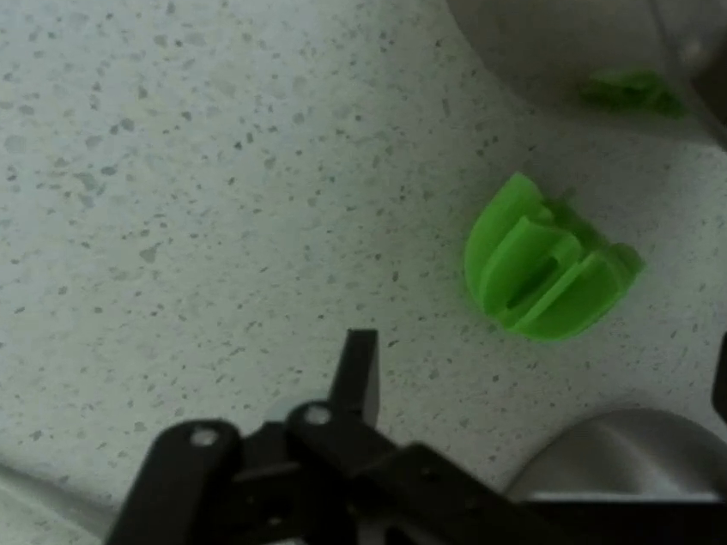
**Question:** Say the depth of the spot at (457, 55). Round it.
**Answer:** About 9in.

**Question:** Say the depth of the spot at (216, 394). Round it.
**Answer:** About 9in.

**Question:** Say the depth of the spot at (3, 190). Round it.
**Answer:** About 7in.

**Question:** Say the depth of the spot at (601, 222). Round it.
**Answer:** About 10in.

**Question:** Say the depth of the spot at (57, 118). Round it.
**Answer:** About 7in.

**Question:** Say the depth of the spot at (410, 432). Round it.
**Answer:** About 10in.

